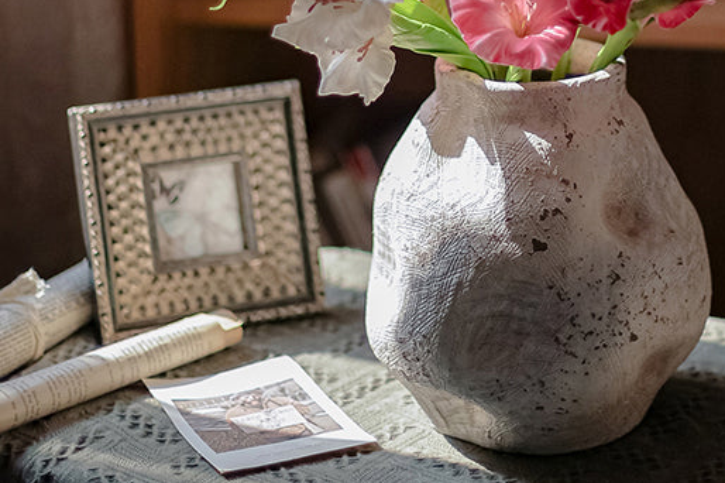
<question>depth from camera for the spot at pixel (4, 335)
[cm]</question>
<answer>About 157.1 cm.</answer>
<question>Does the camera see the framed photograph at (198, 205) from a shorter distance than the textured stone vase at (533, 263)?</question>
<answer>No.</answer>
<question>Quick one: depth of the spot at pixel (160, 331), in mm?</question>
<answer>About 1603 mm.</answer>
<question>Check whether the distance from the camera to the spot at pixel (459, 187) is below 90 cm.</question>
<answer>No.</answer>
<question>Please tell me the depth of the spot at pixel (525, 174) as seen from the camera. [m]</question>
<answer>About 1.429 m.</answer>
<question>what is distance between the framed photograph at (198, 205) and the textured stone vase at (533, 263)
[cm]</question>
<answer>About 34.2 cm.</answer>
